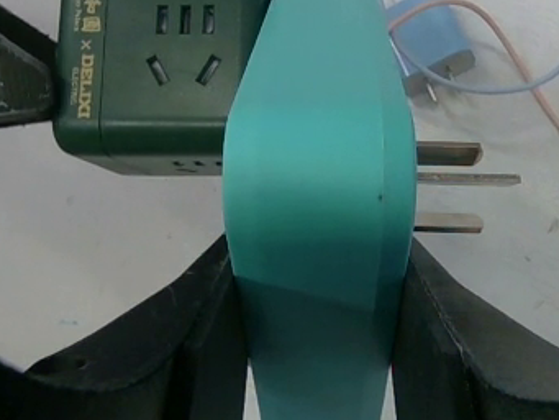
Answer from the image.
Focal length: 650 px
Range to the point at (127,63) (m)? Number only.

0.172

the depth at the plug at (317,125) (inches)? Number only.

4.0

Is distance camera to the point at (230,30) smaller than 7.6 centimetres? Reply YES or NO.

NO

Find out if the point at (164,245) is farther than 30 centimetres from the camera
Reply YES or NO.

YES

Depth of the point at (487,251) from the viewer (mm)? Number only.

316

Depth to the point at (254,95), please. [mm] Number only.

108

